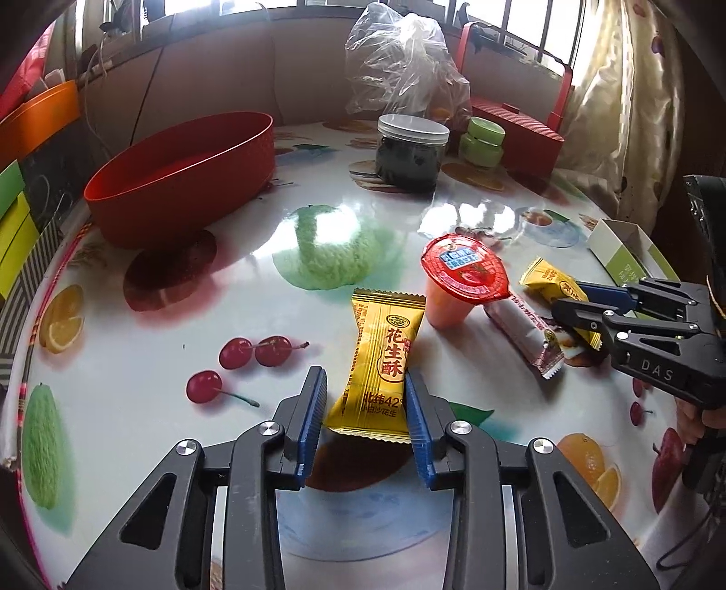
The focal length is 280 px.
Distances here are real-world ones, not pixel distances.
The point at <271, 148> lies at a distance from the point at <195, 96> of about 27 centimetres.
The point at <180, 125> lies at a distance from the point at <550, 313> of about 45 centimetres.
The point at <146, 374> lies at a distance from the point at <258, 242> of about 12 centimetres.
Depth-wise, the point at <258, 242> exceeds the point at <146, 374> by 7 centimetres.
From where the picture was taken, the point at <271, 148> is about 23 centimetres away.
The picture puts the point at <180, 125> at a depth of 25 centimetres.
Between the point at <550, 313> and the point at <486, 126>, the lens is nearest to the point at <550, 313>.
